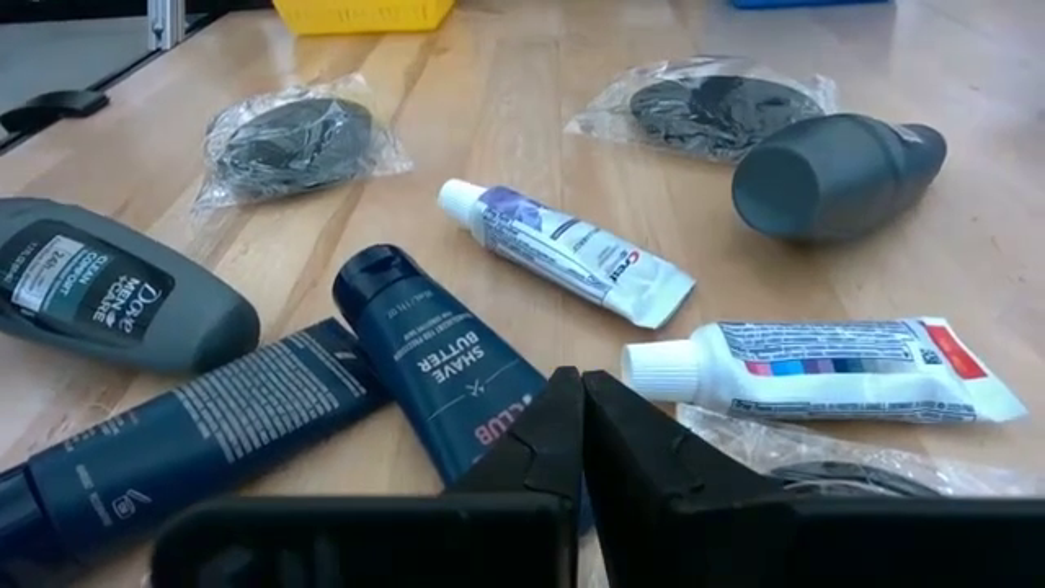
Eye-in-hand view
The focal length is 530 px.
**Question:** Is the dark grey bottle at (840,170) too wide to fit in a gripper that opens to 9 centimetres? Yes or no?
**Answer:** No.

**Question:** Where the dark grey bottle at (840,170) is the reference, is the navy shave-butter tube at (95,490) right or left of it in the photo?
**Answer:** Left.

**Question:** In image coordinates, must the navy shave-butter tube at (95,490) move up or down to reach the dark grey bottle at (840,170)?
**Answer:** Up.

